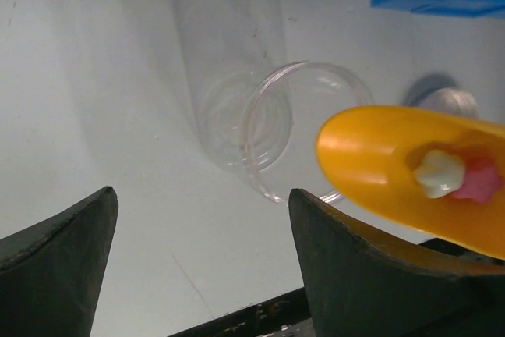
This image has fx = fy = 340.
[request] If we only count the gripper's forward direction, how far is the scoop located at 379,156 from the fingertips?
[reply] 1.7 cm
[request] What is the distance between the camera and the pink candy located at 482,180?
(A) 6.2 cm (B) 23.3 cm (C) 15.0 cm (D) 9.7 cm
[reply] C
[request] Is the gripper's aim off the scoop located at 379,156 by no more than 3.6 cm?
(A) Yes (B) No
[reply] B
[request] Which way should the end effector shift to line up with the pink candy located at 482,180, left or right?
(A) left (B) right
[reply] B
